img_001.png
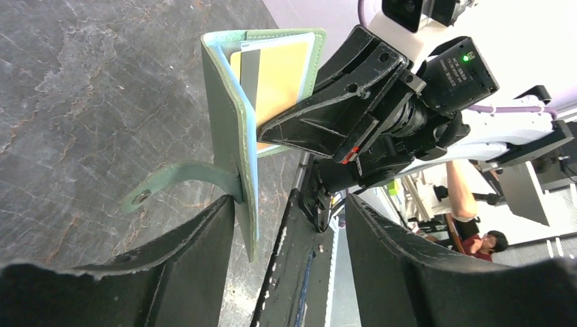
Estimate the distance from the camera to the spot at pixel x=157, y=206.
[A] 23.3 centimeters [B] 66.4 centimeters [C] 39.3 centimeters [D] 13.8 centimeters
[A]
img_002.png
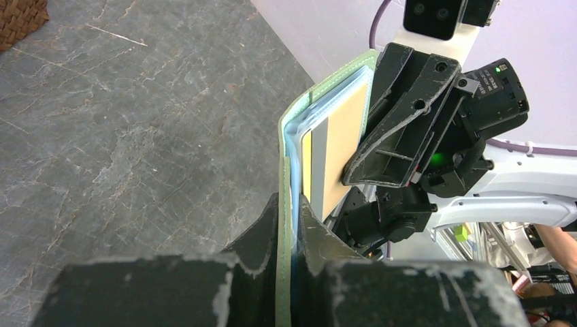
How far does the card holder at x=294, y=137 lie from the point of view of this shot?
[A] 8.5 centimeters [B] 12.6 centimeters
[B]
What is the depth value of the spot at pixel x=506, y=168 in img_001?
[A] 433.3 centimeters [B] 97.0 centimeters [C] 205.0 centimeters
[B]
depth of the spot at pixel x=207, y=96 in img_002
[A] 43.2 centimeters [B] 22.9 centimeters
[A]
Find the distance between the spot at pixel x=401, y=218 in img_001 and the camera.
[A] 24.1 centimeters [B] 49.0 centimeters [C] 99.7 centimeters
[C]
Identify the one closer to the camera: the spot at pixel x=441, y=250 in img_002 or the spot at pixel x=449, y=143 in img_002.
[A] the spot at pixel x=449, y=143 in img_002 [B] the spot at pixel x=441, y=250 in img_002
[A]
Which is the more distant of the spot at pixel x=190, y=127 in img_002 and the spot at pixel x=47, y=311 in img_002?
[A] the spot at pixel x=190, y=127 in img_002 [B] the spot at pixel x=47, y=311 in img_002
[A]
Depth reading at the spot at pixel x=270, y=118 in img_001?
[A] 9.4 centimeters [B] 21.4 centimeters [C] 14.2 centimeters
[B]
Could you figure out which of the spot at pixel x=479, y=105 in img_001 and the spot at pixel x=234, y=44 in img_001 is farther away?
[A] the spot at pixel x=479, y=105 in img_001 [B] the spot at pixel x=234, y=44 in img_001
[A]
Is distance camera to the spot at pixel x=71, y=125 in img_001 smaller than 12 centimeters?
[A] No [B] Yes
[A]
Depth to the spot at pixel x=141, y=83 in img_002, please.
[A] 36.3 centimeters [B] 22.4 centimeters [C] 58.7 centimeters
[A]
